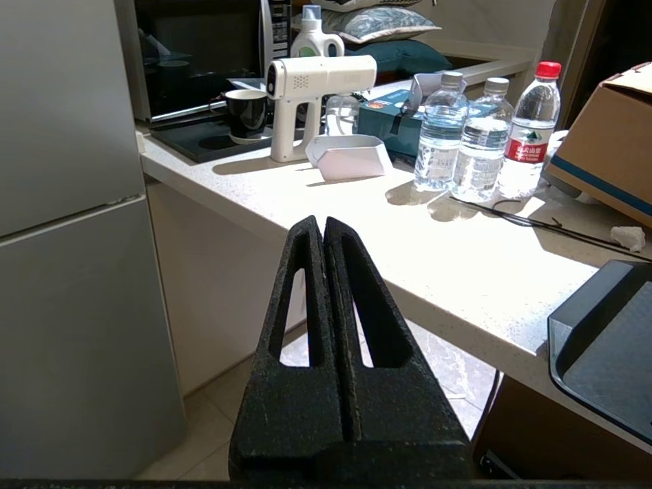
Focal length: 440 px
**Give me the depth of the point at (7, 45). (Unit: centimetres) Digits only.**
53.3

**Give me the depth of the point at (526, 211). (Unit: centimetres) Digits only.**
65.8

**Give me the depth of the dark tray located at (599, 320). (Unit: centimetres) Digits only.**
45.1

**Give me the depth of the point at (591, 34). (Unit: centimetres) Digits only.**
194.5

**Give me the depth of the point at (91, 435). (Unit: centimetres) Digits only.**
86.4

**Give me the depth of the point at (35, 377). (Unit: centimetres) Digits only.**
71.2

